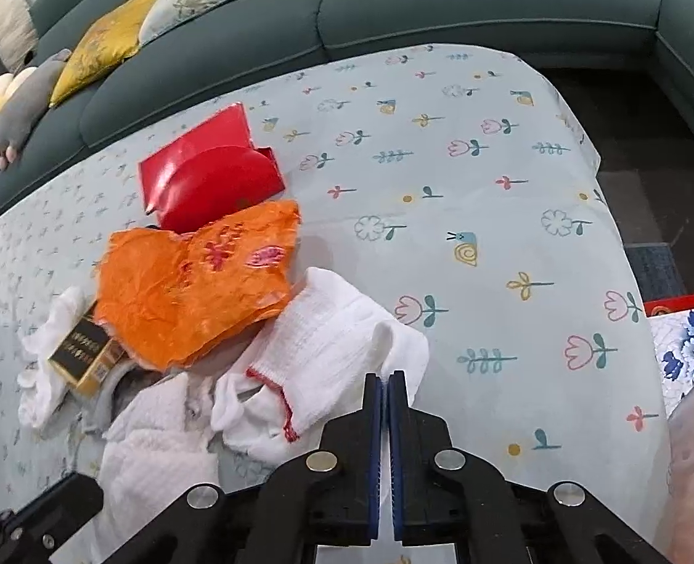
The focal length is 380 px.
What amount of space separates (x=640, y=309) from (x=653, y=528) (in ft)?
0.33

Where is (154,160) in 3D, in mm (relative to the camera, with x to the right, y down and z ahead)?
(-136, -84, 234)

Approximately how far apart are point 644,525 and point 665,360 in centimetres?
31.1

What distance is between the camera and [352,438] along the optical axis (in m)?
0.09

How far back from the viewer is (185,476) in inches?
5.33

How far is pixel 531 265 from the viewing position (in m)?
0.16

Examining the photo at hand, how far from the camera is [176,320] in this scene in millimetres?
184

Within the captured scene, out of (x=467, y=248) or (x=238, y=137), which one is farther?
(x=238, y=137)

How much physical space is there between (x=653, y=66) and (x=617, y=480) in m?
0.85

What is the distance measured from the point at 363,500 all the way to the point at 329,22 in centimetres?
74.8

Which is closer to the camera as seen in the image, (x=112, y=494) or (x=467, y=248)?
(x=112, y=494)

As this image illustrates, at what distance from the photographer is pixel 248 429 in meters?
0.16

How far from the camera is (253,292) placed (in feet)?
0.52

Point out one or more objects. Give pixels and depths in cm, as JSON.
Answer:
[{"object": "floral tablecloth", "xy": [506, 223], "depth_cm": 17.7}, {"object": "white knit glove", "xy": [334, 346], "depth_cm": 15.3}]

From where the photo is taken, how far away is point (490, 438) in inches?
5.25

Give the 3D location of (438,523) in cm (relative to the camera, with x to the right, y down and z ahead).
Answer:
(1.7, 4.7, 6.2)

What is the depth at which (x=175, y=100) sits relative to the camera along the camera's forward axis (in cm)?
72.0

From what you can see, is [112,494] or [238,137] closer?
[112,494]
